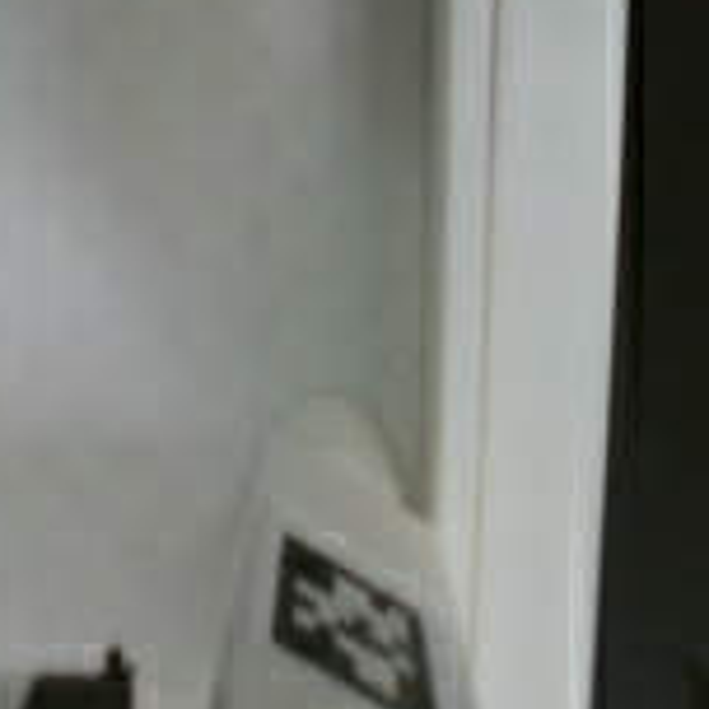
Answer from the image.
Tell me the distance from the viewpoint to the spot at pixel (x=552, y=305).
About 0.122 m.

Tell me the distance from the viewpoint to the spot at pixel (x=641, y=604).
About 0.157 m.

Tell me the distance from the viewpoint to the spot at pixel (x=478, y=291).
About 0.121 m.

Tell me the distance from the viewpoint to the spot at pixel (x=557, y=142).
About 0.119 m.

